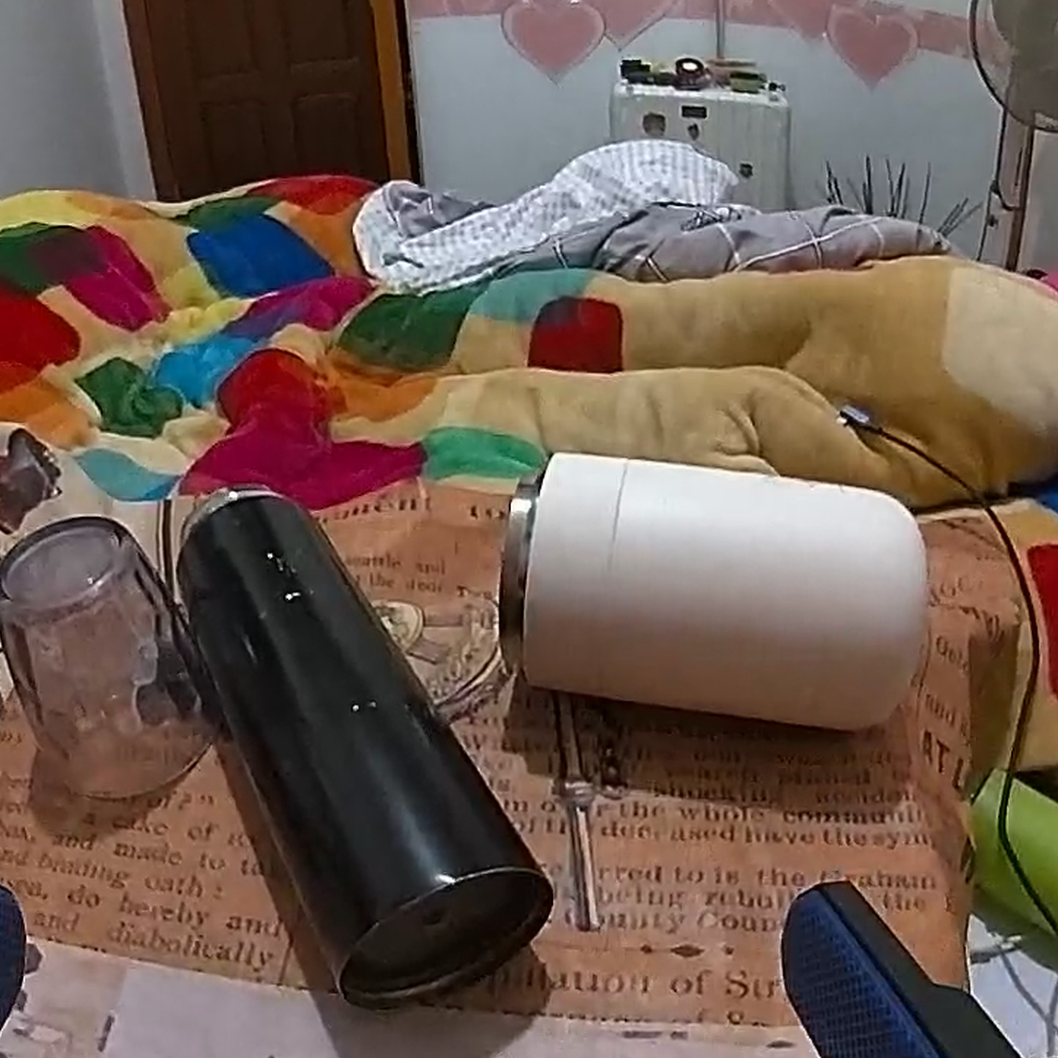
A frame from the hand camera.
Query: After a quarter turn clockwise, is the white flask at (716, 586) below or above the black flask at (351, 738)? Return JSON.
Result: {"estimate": "below"}
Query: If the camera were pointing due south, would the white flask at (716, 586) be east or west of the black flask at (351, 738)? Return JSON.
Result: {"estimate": "west"}
